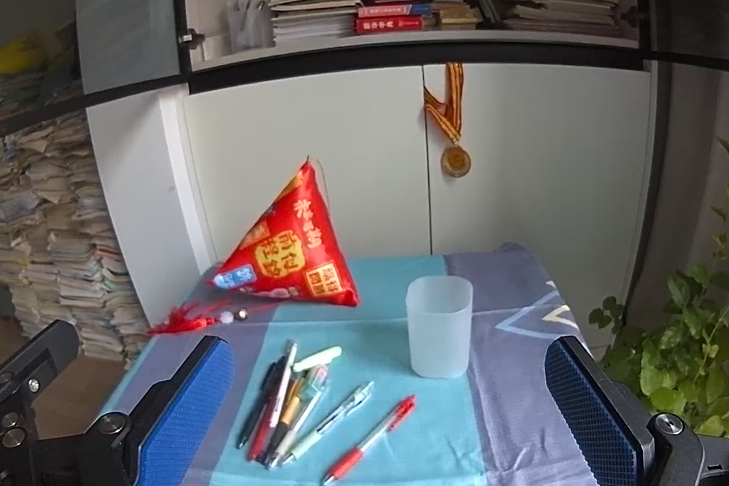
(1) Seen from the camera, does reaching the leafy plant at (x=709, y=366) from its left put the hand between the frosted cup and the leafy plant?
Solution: Yes.
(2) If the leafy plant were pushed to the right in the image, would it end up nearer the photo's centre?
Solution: No.
